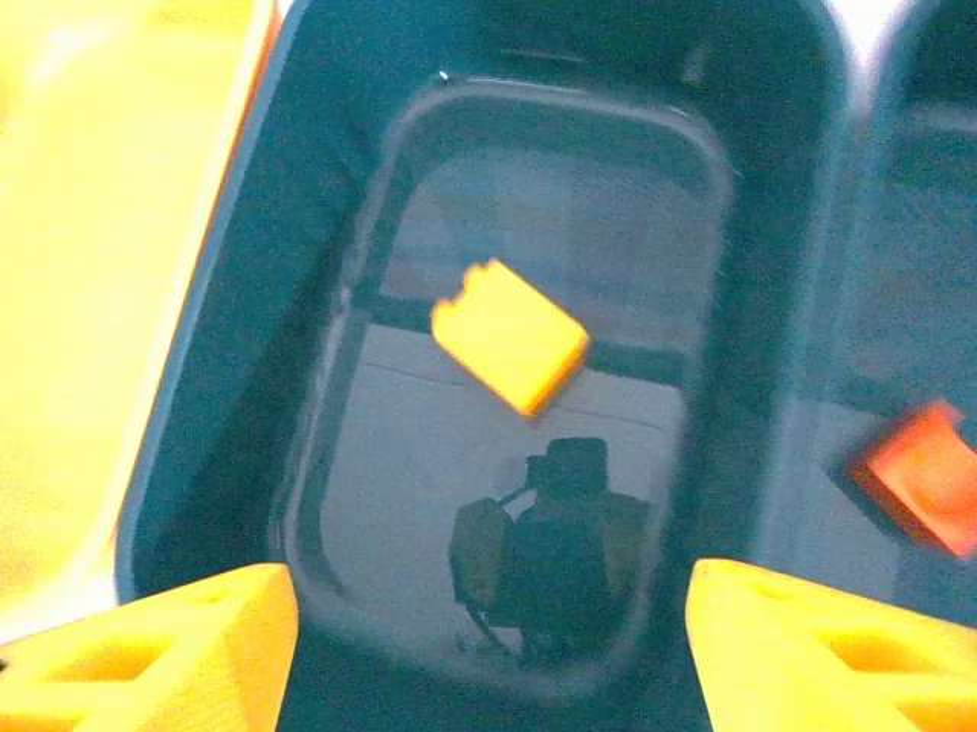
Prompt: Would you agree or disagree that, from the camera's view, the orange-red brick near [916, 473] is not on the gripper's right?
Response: Disagree

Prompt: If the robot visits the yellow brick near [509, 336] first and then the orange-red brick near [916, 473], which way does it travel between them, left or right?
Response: Right

